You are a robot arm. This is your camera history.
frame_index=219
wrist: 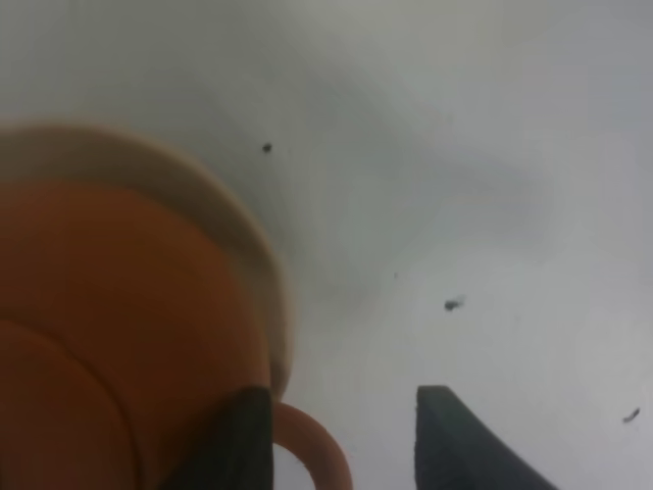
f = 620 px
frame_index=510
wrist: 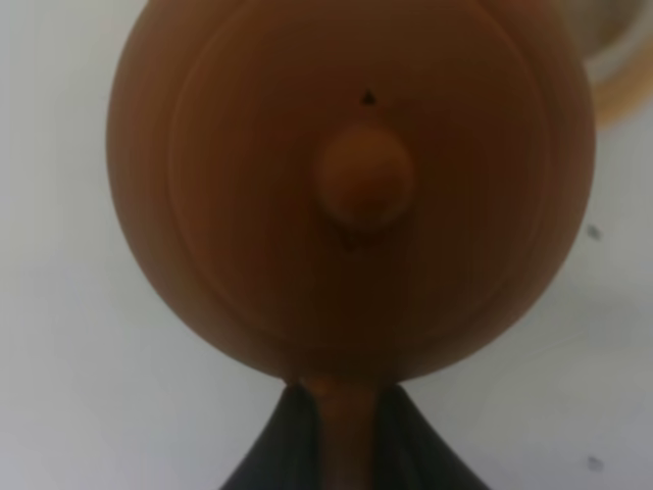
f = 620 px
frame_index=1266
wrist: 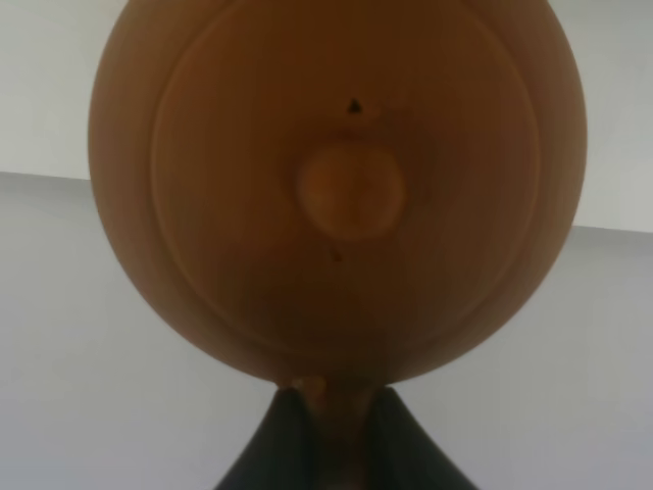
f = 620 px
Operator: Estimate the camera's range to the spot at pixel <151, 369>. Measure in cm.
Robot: 34 centimetres.
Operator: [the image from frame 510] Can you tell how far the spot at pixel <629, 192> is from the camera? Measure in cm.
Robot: 19 centimetres.
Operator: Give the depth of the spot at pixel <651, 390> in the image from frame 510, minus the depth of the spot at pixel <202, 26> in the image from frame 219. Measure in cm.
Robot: 5 centimetres.
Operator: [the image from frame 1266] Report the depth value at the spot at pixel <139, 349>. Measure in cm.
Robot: 34 centimetres.
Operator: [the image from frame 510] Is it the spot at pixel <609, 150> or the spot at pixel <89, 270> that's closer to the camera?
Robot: The spot at pixel <609, 150>.
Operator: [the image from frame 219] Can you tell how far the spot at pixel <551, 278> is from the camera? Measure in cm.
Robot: 16 centimetres.
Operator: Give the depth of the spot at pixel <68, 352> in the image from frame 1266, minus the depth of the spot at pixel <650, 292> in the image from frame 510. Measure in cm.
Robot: 15 centimetres.
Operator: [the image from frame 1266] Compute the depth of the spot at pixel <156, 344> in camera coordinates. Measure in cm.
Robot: 33 centimetres.
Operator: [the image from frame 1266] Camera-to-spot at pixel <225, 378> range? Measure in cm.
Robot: 33 centimetres.
